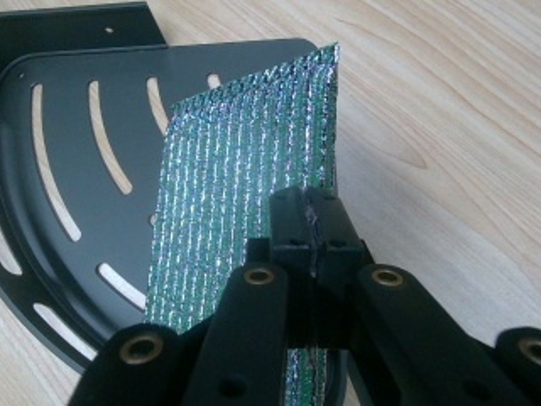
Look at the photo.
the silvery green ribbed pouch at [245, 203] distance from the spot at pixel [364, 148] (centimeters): 10.8
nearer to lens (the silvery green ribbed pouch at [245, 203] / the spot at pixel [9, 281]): silvery green ribbed pouch at [245, 203]
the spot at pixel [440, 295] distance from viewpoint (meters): 0.192
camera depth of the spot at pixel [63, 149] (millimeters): 232
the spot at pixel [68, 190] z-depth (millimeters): 223
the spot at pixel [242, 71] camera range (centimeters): 23.7
